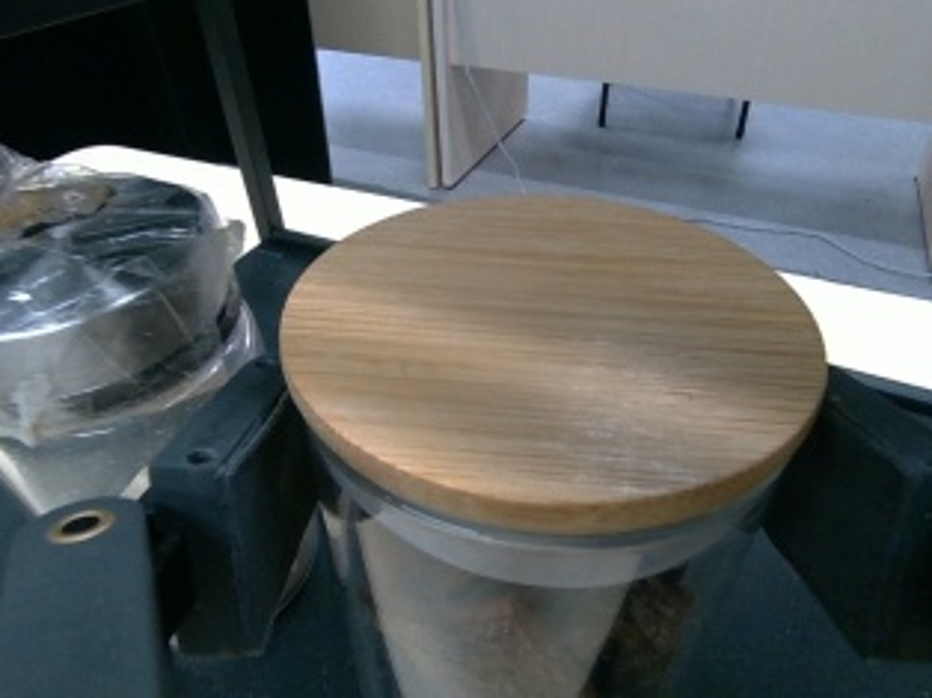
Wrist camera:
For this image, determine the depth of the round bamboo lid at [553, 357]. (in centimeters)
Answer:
about 6.5 cm
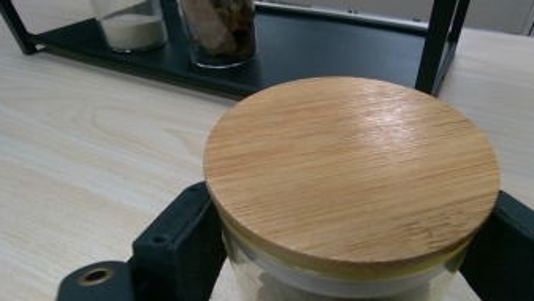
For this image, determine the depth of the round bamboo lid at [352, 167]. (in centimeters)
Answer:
about 6.6 cm
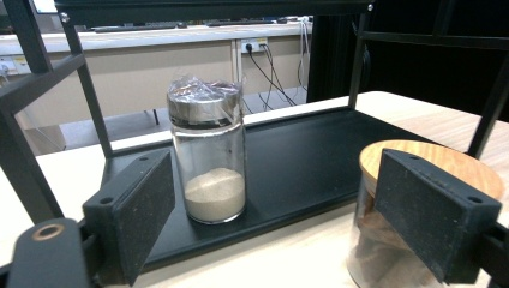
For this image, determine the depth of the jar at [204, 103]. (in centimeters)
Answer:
about 17.1 cm
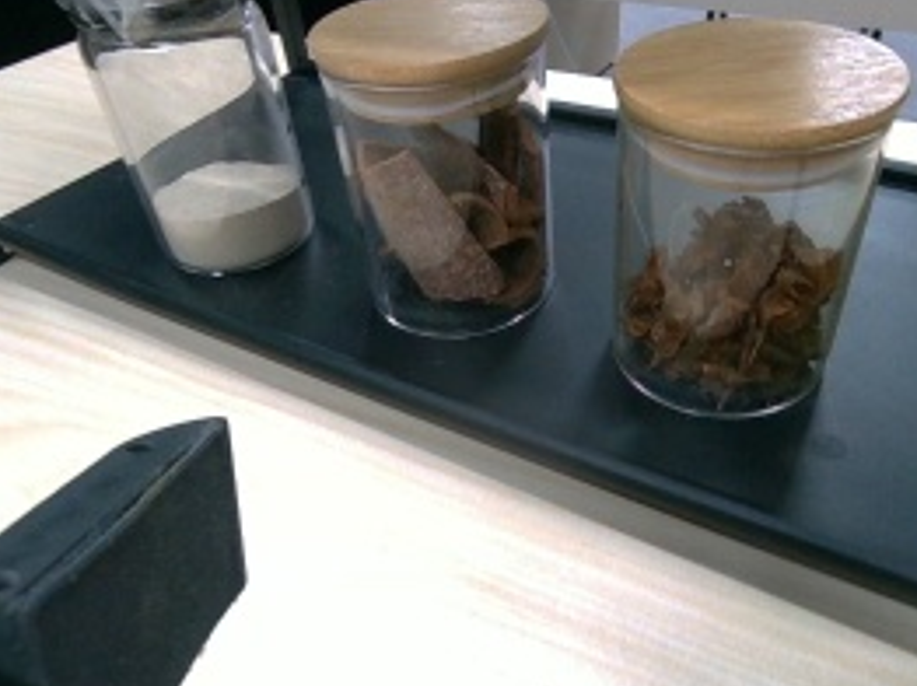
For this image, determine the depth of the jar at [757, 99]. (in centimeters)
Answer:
about 16.7 cm
